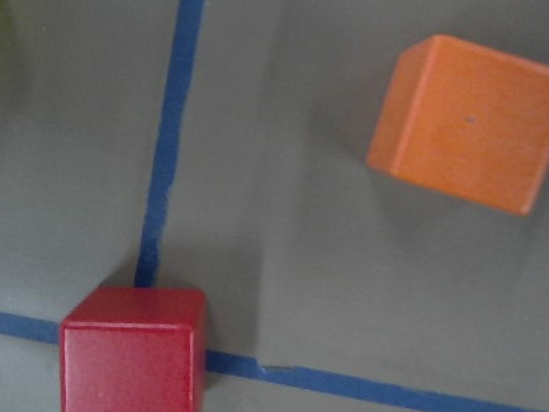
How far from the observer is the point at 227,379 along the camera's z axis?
0.259m

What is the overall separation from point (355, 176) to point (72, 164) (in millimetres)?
119

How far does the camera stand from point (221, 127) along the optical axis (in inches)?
9.61

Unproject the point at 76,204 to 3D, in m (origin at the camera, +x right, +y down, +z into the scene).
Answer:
(-0.084, -0.001, 0.246)

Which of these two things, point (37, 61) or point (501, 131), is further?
point (37, 61)

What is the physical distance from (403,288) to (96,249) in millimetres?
133

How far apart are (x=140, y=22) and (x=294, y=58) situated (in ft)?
0.211

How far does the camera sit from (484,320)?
25.9cm

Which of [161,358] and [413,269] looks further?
[413,269]

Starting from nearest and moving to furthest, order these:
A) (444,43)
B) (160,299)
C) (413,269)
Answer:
1. (444,43)
2. (160,299)
3. (413,269)

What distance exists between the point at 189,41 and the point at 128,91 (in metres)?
0.032

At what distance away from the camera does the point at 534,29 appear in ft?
0.800

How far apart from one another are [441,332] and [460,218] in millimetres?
50

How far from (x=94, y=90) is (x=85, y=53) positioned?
0.015 meters

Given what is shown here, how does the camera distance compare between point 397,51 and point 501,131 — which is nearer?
point 501,131

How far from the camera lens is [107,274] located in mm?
251

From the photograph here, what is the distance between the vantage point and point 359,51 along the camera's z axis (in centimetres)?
24.2

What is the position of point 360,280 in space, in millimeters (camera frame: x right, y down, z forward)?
(37, 32, 255)

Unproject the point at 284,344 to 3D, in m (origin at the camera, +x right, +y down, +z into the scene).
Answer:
(0.004, 0.061, 0.258)

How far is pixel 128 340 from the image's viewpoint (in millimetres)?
206

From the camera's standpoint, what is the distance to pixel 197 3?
0.237 m

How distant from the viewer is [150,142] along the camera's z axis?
244 mm

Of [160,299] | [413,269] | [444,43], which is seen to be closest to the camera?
[444,43]
